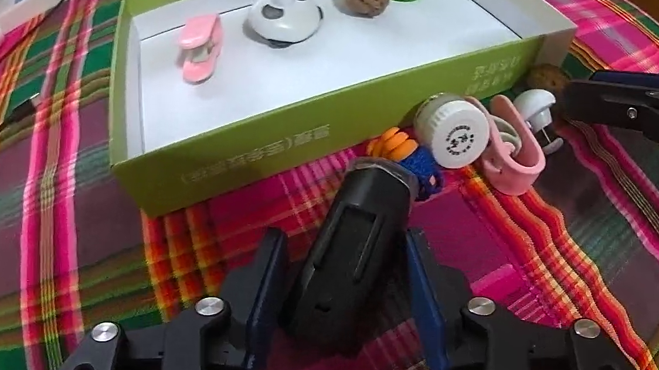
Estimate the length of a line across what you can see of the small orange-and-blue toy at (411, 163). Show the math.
Physical size: about 3.2 cm
Edges: (380, 135), (440, 189)
Size in pixels = sqrt((440 - 380)^2 + (189 - 135)^2) = 81 px
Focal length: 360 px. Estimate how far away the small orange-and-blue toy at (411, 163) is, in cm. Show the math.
Depth = focal length * physical size / size in pixels = 360 * 3.2 / 81 = 14.2 cm
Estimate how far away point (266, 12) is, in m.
0.19
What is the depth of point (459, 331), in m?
0.07
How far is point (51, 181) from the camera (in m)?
0.14
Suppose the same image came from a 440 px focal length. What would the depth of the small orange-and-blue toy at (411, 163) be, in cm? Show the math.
Depth = focal length * physical size / size in pixels = 440 * 3.2 / 81 = 17.4 cm
